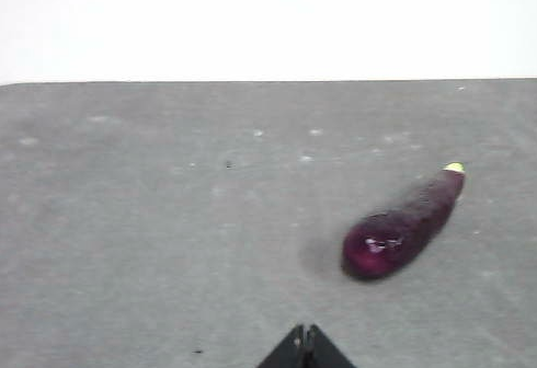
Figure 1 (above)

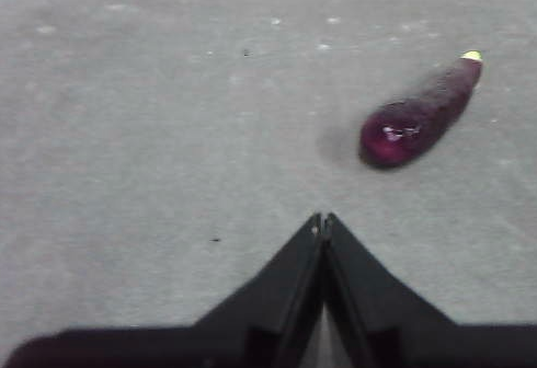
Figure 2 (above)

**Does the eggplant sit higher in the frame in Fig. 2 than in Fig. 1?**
yes

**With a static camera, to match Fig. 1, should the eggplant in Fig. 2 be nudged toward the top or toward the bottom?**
toward the bottom

